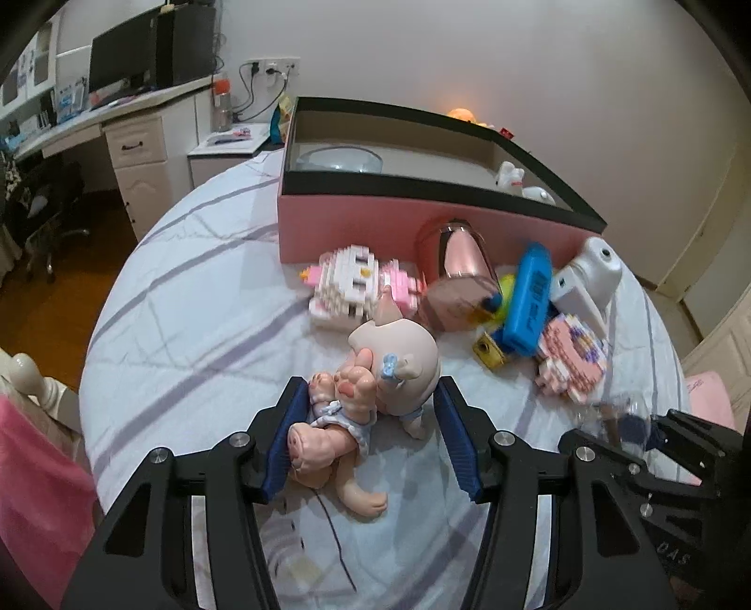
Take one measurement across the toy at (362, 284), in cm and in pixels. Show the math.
Actual span ≈ 5.0 cm
Endpoints: (312, 297), (406, 274)
Span in the image = √((406 - 312)² + (297 - 274)²) = 97 px
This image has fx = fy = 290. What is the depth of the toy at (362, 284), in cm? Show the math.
Depth = focal length × actual span / span in the image = 290 × 5.0 / 97 = 14.9 cm
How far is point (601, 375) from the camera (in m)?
0.128
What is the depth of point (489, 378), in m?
0.141
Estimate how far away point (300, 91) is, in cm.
102.7
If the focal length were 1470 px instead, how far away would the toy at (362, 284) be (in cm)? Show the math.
Depth = focal length × actual span / span in the image = 1470 × 5.0 / 97 = 75.8 cm
